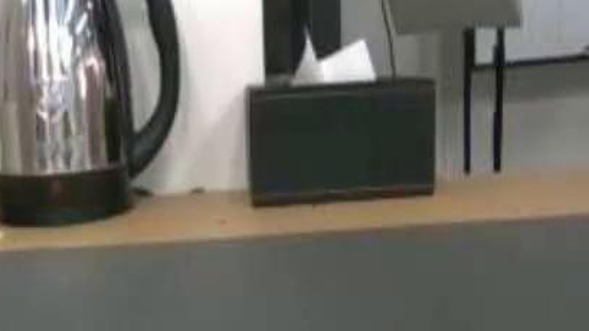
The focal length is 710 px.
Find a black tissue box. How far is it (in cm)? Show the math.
Pixel: (337, 141)
Edge pixels: (248, 145), (434, 137)
Span in pixels = √((434 − 248)² + (145 − 137)²) = 186 px
Actual span ≈ 19.7 cm
Distance from the camera = focal length × actual span / span in pixels = 710 × 19.7 / 186 = 75.2 cm
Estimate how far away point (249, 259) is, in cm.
56.2
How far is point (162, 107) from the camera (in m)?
0.785
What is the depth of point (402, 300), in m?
0.451
